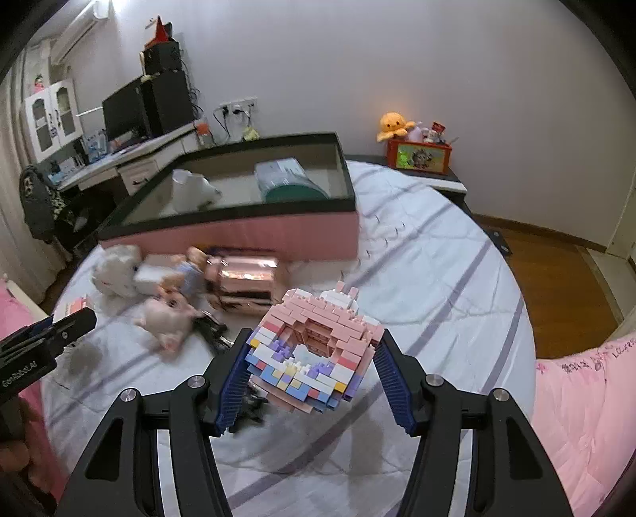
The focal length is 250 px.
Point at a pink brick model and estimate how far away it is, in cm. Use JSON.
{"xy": [325, 322], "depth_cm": 10.0}
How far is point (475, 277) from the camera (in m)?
0.184
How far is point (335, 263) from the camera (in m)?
0.211
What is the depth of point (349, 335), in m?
0.095
